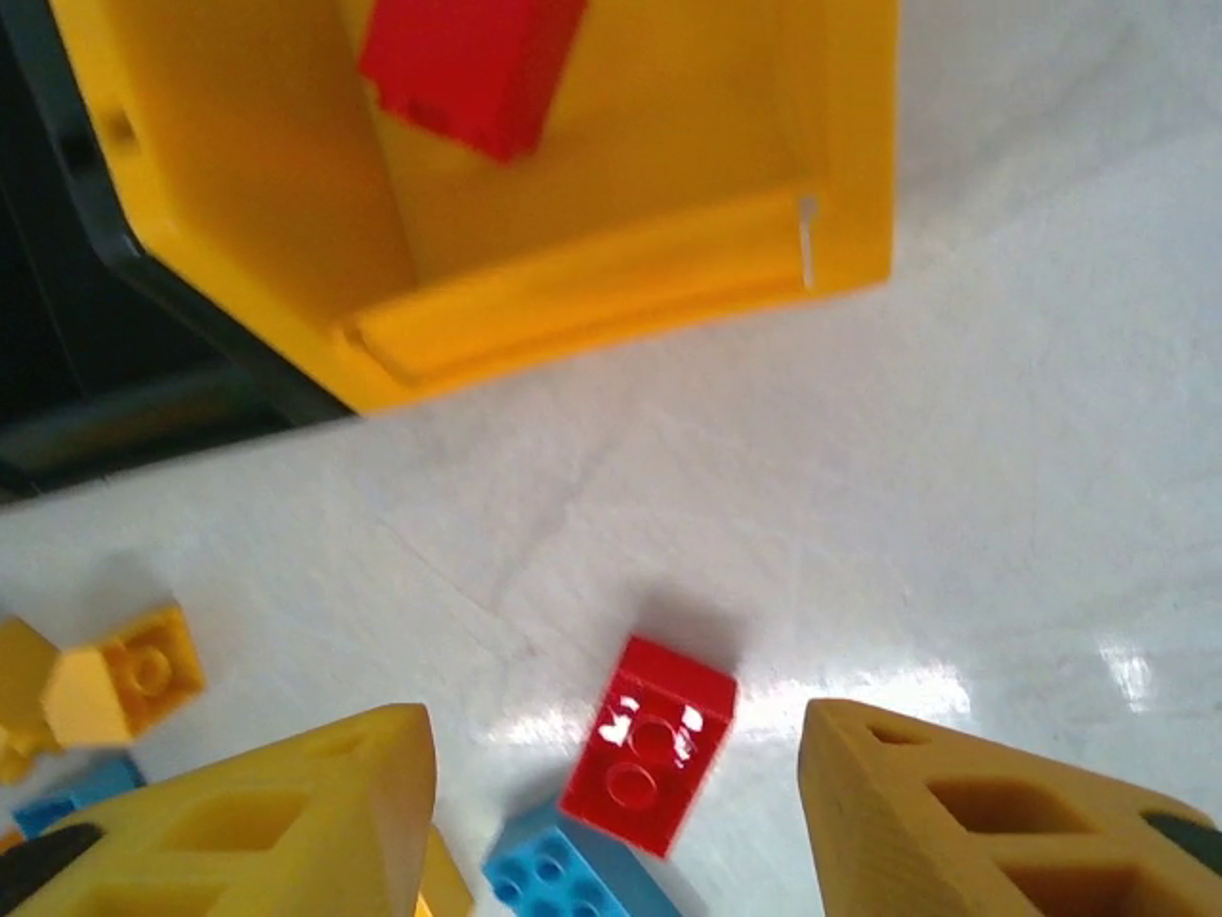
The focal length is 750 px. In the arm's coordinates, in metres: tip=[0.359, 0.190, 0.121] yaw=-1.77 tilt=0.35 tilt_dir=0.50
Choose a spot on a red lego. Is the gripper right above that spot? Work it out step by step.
Red lego: pixel (663, 717)
Going straight down, the gripper lands at: (705, 517)
Offset right in the picture ≈ -0.008 m
Offset up in the picture ≈ -0.046 m
Picture right, in the arm's axes = (cos(yaw), sin(yaw)) = (cos(-1.77), sin(-1.77)) = (-0.198, -0.980)
Picture up, in the arm's axes = (-sin(yaw), cos(yaw)) = (0.980, -0.198)
Move = offset right × picture right + offset up × picture up = -0.008 × (-0.198, -0.980) + (-0.046) × (0.980, -0.198) = (-0.043, 0.017) m
Target = tip + move = (0.359, 0.190) + (-0.043, 0.017) = (0.316, 0.207) m
Length of the move = √((-0.043)² + 0.017²) = 0.046 m
Lined up (within 0.02 m)? 0.046 ≥ 0.02, so no
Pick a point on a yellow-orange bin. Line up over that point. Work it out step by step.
Yellow-orange bin: pixel (711, 172)
Going straight down, the gripper lands at: (705, 517)
Offset right in the picture ≈ 0.001 m
Offset up in the picture ≈ 0.084 m
Picture right, in the arm's axes = (cos(yaw), sin(yaw)) = (cos(-1.77), sin(-1.77)) = (-0.198, -0.980)
Picture up, in the arm's axes = (-sin(yaw), cos(yaw)) = (0.980, -0.198)
Move = offset right × picture right + offset up × picture up = 0.001 × (-0.198, -0.980) + 0.084 × (0.980, -0.198) = (0.082, -0.018) m
Target = tip + move = (0.359, 0.190) + (0.082, -0.018) = (0.441, 0.172) m
Length of the move = √(0.082² + (-0.018)²) = 0.084 m
Lined up before moving (within 0.02 m)? 0.084 ≥ 0.02, so no
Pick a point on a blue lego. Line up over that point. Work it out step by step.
Blue lego: pixel (548, 868)
Going straight down, the gripper lands at: (705, 517)
Offset right in the picture ≈ -0.042 m
Offset up in the picture ≈ -0.102 m
Picture right, in the arm's axes = (cos(yaw), sin(yaw)) = (cos(-1.77), sin(-1.77)) = (-0.198, -0.980)
Picture up, in the arm's axes = (-sin(yaw), cos(yaw)) = (0.980, -0.198)
Move = offset right × picture right + offset up × picture up = -0.042 × (-0.198, -0.980) + (-0.102) × (0.980, -0.198) = (-0.092, 0.061) m
Target = tip + move = (0.359, 0.190) + (-0.092, 0.061) = (0.267, 0.251) m
Length of the move = √((-0.092)² + 0.061²) = 0.110 m
Lined up before moving (within 0.02 m)? 0.110 ≥ 0.02, so no
